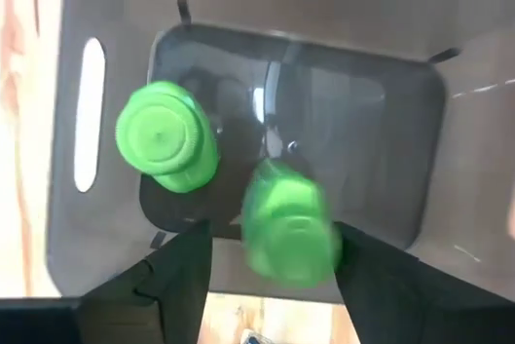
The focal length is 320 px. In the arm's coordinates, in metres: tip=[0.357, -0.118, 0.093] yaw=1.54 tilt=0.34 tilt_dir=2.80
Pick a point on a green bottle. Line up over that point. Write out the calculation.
Green bottle: pixel (291, 239)
Going straight down, the gripper lands at: (272, 233)
Offset right in the picture ≈ 0.002 m
Offset up in the picture ≈ 0.002 m
Picture right, in the arm's axes = (cos(yaw), sin(yaw)) = (cos(1.54), sin(1.54)) = (0.031, 1.000)
Picture up, in the arm's axes = (-sin(yaw), cos(yaw)) = (-1.000, 0.031)
Move = offset right * picture right + offset up * picture up = 0.002 * (0.031, 1.000) + 0.002 * (-1.000, 0.031) = (-0.002, 0.002) m
Target = tip + move = (0.357, -0.118) + (-0.002, 0.002) = (0.355, -0.116) m
Length of the move = sqrt((-0.002)^2 + 0.002^2) = 0.003 m
Lined up before the move (within 0.02 m)? 0.003 < 0.02, so yes
